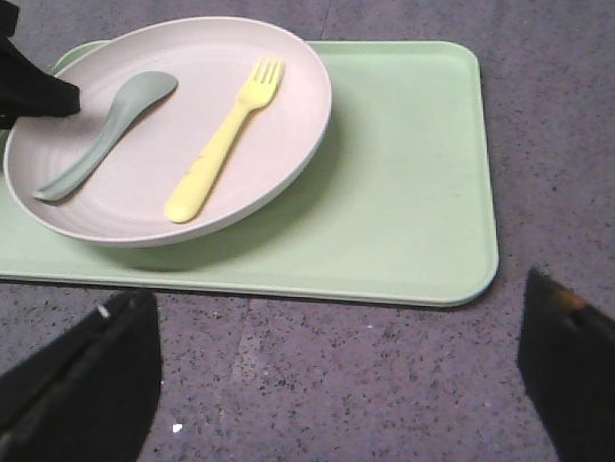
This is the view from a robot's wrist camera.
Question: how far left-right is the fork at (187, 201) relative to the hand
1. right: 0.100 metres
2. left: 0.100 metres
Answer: 2.

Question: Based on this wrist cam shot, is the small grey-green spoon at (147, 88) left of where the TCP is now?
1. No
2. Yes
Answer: 2.

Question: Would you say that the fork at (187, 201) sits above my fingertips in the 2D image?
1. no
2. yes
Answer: 2.

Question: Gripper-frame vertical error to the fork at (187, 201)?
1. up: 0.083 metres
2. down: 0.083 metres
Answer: 2.

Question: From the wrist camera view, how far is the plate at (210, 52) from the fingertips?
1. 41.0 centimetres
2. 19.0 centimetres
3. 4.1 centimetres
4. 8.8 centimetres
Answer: 1.

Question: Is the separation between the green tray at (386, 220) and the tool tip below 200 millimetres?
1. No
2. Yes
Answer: 1.

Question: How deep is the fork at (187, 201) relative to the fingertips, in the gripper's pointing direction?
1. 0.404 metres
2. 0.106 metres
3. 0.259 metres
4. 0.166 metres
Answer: 3.

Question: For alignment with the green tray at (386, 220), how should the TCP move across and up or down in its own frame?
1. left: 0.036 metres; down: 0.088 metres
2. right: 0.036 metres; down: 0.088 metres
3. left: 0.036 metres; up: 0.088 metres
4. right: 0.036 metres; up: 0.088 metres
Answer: 2.

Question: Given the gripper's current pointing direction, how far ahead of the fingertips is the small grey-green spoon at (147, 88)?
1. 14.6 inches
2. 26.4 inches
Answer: 1.

